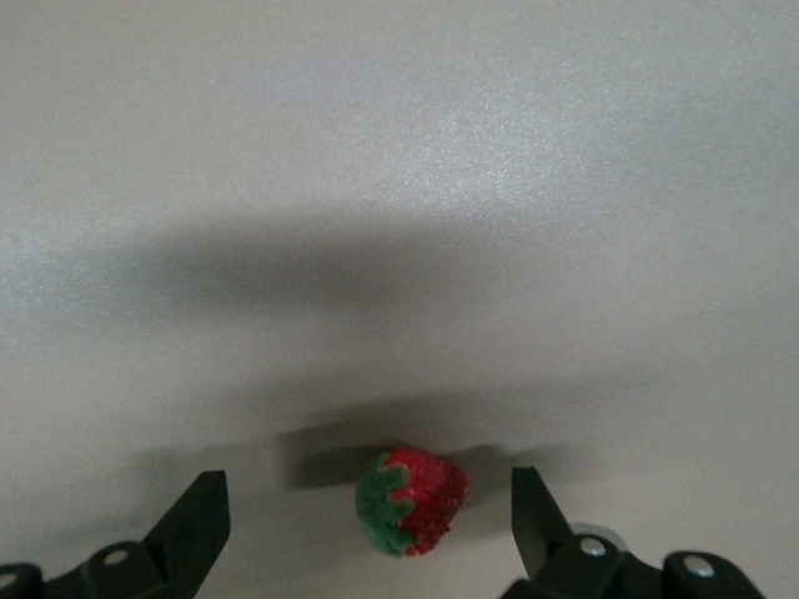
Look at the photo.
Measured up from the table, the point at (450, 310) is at 0 mm.
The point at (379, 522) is 22 mm above the table.
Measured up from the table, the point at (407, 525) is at 24 mm.
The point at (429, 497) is 20 mm above the table.
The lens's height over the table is 150 mm.
